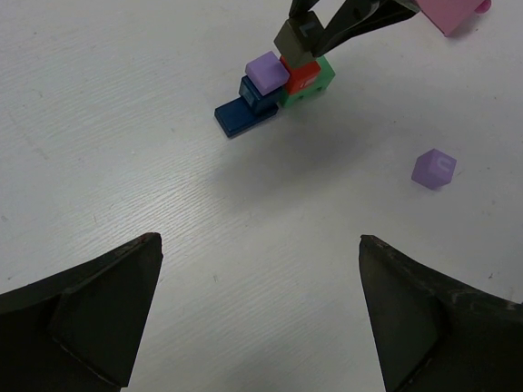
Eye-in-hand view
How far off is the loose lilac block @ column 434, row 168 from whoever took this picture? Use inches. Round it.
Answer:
Around 15 in
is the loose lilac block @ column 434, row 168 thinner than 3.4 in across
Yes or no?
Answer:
Yes
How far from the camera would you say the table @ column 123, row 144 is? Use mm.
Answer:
Around 342 mm
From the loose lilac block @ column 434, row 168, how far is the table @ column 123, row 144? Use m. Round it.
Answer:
Around 0.32 m
